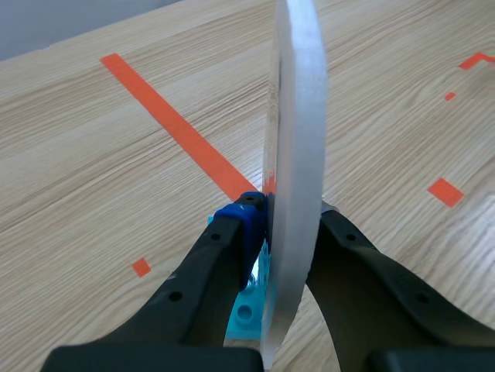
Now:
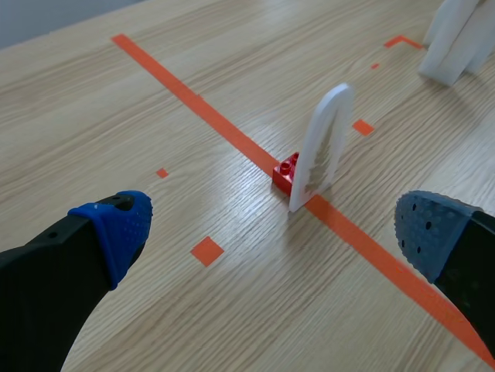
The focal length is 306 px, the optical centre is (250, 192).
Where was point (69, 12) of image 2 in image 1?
[62, 27]
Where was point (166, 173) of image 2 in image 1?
[147, 268]
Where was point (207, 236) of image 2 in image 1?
out of view
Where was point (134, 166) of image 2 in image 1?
[103, 252]
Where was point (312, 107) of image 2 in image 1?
[366, 158]
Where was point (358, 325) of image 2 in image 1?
out of view
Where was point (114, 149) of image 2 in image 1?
[78, 223]
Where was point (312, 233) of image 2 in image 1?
out of view
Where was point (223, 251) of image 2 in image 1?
out of view
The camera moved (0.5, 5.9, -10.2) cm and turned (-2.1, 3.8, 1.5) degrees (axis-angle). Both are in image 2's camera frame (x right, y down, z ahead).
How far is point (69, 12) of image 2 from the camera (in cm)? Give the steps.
Match in image 1: (62, 27)
Lens distortion: small
Without the rotation = (62, 27) rotated by (2.1, -3.8, -1.5) degrees = (24, 10)
Disparity in x = 24 - 69 = -45 px
Pixels from centre = 24 - 250 = -226 px
Depth = (focal length * move right - pixels from centre * move ahead) / disparity = (306 * 0.5 - (-226) * (-10.2)) / (-45) = (153 - 2305.2) / (-45) = -2152.2 / (-45) = 47.8 cm
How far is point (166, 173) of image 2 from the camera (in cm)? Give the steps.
Match in image 1: (147, 268)
Lens distortion: small
Without the rotation = (147, 268) rotated by (2.1, -3.8, -1.5) degrees = (127, 261)
Disparity in y = 261 - 173 = 88 px
Pixels from centre = 261 - 192 = 69 px
Depth = (focal length * move down - pixels from centre * move ahead) / disparity = (306 * 5.9 - 69 * (-10.2)) / 88 = (1805.4 - (-703.8)) / 88 = 2509.2 / 88 = 28.5 cm
